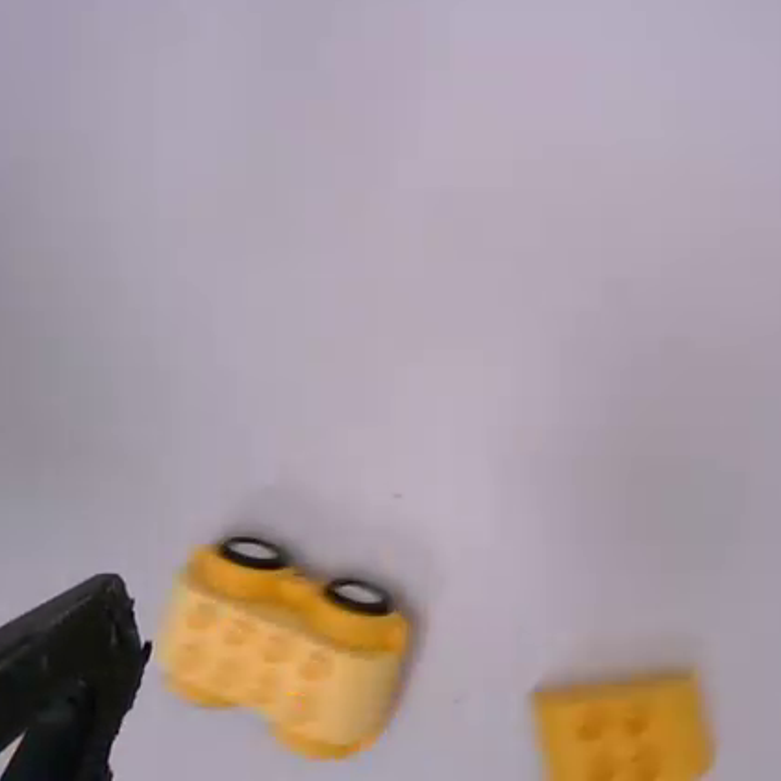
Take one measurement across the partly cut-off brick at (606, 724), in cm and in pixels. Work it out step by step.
Real span ~ 6.4 cm
Edges: (533, 724), (711, 724)
Apparent span = 711 - 533 = 178 px
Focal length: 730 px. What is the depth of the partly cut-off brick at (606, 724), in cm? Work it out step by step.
Distance = focal length * real span / apparent span = 730 * 6.4 / 178 = 26.2 cm
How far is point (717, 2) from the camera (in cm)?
28.7
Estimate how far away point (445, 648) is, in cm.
28.4
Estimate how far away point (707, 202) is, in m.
0.280
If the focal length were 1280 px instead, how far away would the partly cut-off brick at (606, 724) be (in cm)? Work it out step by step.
Distance = focal length * real span / apparent span = 1280 * 6.4 / 178 = 46.0 cm
